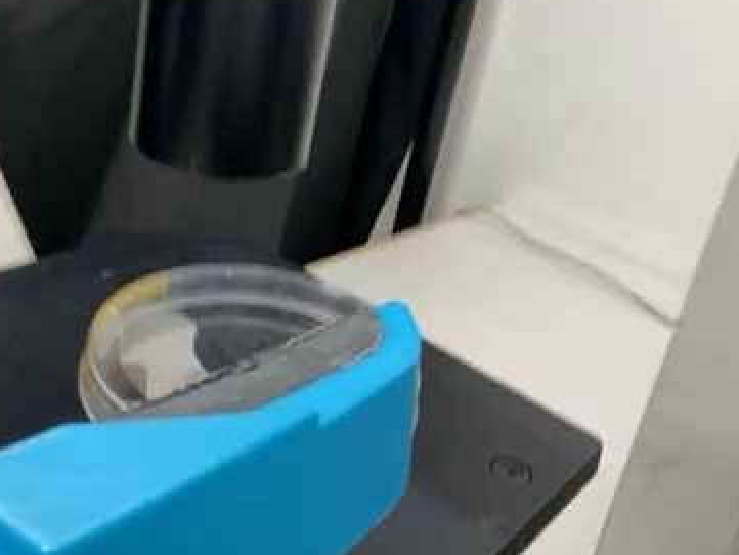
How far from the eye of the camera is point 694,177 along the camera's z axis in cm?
96.7

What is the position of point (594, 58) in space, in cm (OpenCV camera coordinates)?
(24.9, -24.1, 99.6)

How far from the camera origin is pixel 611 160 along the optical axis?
1.01 m

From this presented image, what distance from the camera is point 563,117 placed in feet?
3.39

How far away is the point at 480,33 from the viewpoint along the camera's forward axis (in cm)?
105.9

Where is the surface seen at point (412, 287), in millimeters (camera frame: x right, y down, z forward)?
(44, 10, 951)

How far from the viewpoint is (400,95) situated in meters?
1.13

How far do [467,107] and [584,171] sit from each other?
164mm

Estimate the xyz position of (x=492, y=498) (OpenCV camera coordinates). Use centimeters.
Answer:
(3.6, 6.3, 27.2)

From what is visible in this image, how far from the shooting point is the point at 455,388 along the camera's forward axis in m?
0.32

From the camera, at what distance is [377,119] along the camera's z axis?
3.815ft

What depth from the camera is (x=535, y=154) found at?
106.3 centimetres

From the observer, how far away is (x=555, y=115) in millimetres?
1039
